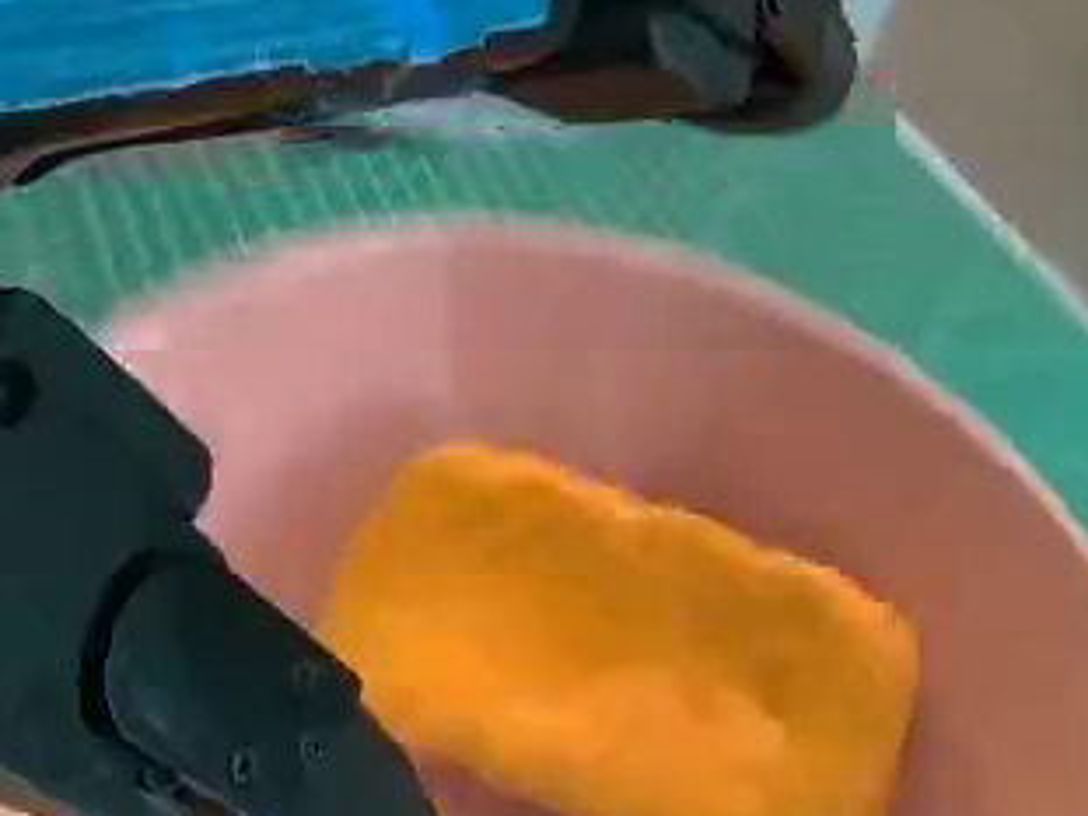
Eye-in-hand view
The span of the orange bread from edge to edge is 6.0 centimetres.
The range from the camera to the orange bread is 26.3 centimetres.
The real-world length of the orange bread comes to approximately 11.3 centimetres.
